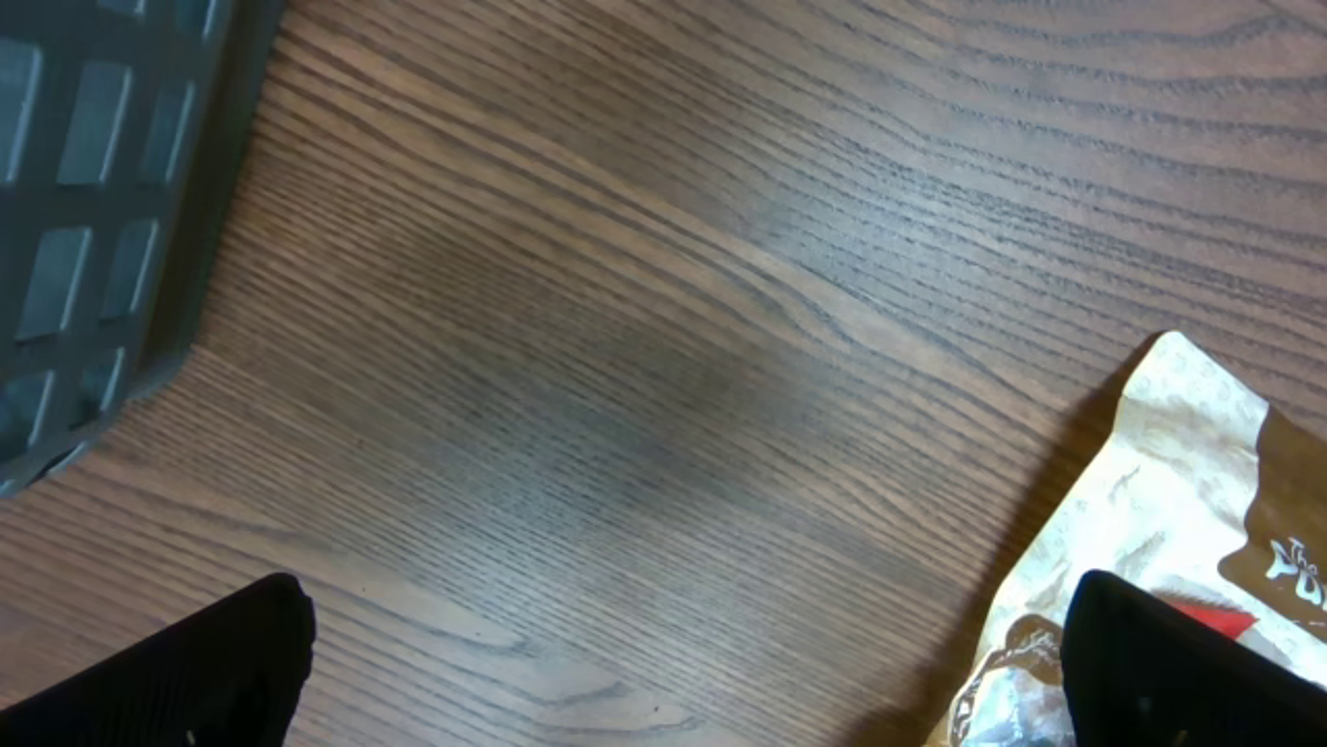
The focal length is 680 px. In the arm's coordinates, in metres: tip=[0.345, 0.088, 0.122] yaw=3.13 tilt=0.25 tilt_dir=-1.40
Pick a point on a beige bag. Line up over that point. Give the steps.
Beige bag: pixel (1191, 511)
Going straight down, the gripper lands at: (681, 396)
Gap right in the image ~ 0.149 m
Gap up in the image ~ -0.024 m
Image right, in the arm's axes = (cos(yaw), sin(yaw)) = (cos(3.13), sin(3.13)) = (-1.000, 0.012)
Image up, in the arm's axes = (-sin(yaw), cos(yaw)) = (-0.012, -1.000)
Move = gap right * image right + gap up * image up = 0.149 * (-1.000, 0.012) + (-0.024) * (-0.012, -1.000) = (-0.149, 0.026) m
Target = tip + move = (0.345, 0.088) + (-0.149, 0.026) = (0.196, 0.114) m
Distance to move = sqrt((-0.149)**2 + 0.026**2) = 0.151 m
Already lined up (within 0.02 m)? 0.151 >= 0.02, so no
